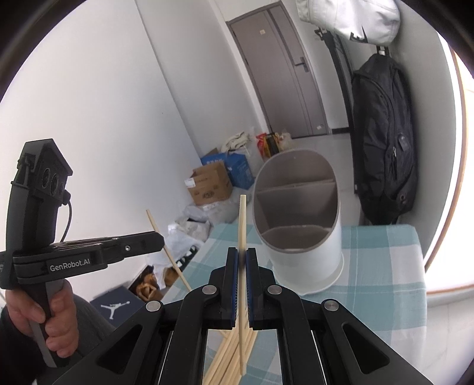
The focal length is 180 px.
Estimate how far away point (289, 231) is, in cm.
21.0
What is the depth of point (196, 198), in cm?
125.2
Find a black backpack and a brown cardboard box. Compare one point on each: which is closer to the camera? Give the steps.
Black backpack: at (382, 139), depth ≈ 28.8 cm
Brown cardboard box: at (208, 185), depth ≈ 118.5 cm
Depths: 28.8 < 118.5
Closer to the camera: black backpack
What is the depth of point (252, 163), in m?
1.580
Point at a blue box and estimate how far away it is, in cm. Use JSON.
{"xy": [236, 163], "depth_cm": 137.7}
